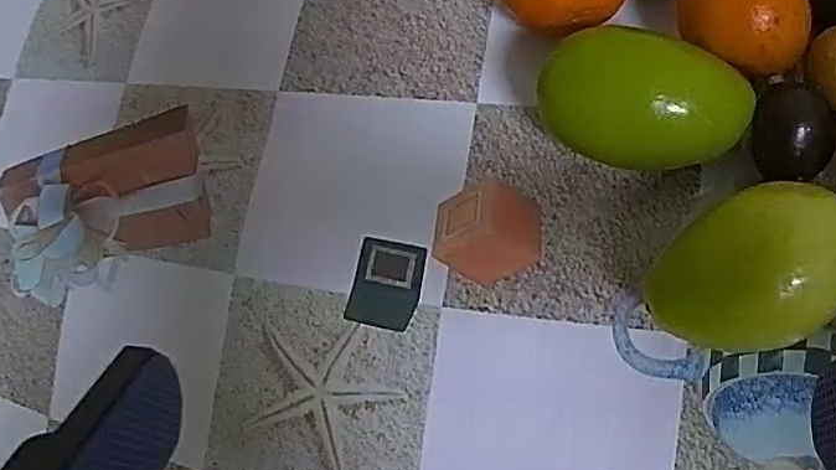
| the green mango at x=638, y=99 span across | 3.5 cm |
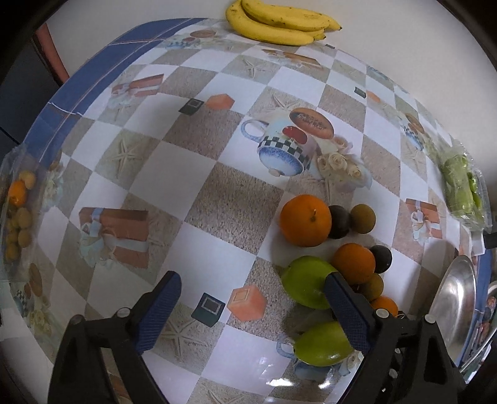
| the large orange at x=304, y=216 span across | 3.8 cm |
